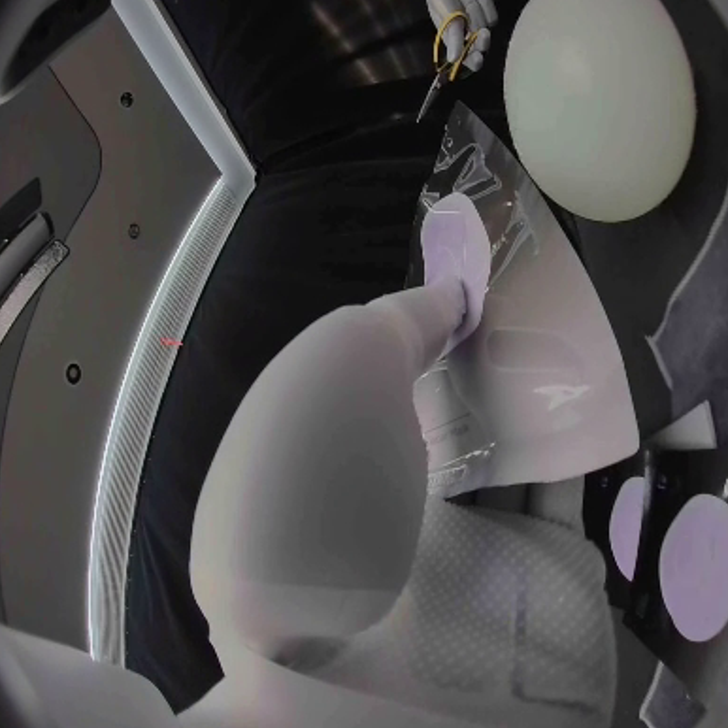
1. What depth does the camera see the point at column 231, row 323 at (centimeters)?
That's 103.2 cm.
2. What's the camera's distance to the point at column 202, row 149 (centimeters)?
I'd say 106.2 cm.
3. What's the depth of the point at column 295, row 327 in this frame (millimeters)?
Roughly 868 mm.
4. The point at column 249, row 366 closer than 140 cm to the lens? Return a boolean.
true
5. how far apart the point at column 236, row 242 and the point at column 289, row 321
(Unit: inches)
27.1 in
